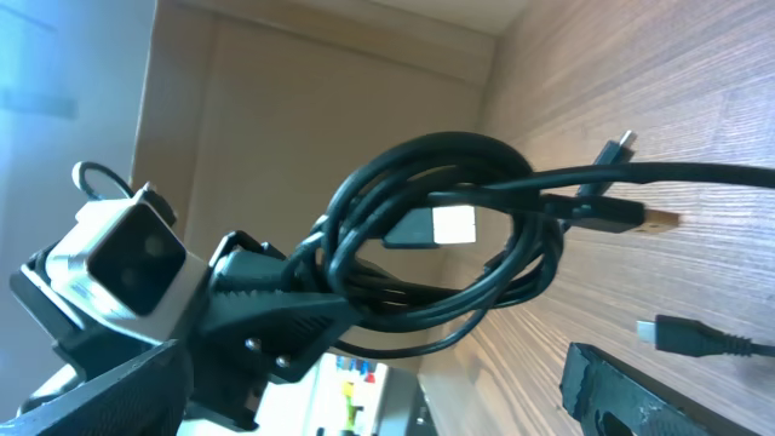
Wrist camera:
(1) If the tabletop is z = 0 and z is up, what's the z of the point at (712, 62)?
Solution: 0.000 m.
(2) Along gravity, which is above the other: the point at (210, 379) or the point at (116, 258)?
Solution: The point at (116, 258).
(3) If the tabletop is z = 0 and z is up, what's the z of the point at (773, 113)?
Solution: 0.000 m.
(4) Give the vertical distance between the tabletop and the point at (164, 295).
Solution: 0.314 m.
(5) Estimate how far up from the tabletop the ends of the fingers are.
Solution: 0.218 m.
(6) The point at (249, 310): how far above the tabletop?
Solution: 0.269 m.
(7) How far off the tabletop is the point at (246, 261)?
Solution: 0.280 m.
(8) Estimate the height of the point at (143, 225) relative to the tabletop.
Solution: 0.327 m.
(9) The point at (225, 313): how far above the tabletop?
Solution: 0.281 m.
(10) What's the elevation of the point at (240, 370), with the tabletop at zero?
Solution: 0.271 m.
